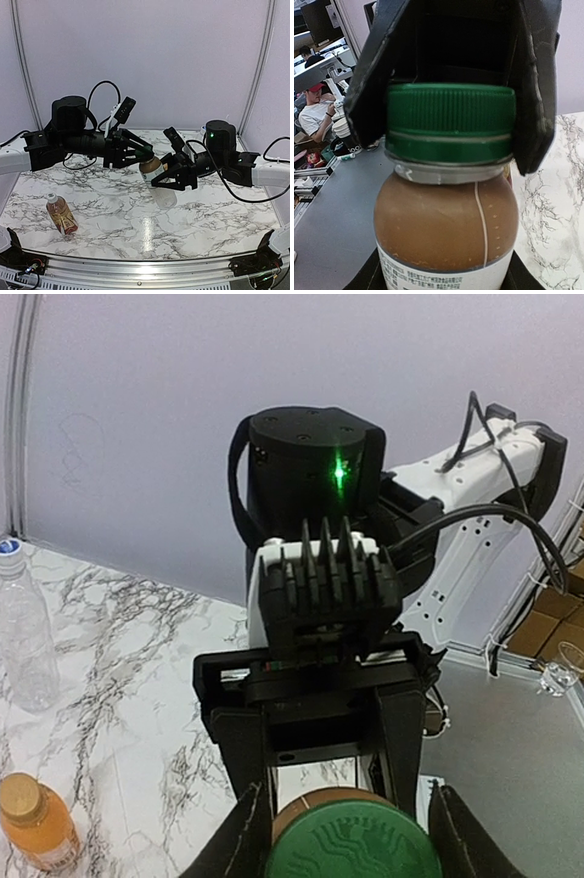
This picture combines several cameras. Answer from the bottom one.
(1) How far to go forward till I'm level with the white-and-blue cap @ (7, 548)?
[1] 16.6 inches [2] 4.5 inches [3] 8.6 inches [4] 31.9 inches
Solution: 3
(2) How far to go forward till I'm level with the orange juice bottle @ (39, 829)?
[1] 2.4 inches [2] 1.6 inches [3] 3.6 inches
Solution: 1
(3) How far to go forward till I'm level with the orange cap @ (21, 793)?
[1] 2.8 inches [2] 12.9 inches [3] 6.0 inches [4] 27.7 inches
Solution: 1
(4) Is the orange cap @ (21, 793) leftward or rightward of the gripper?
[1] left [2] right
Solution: 1
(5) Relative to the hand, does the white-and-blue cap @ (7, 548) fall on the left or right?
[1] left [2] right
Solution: 1
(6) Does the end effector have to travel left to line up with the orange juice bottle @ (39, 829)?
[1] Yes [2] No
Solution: 1
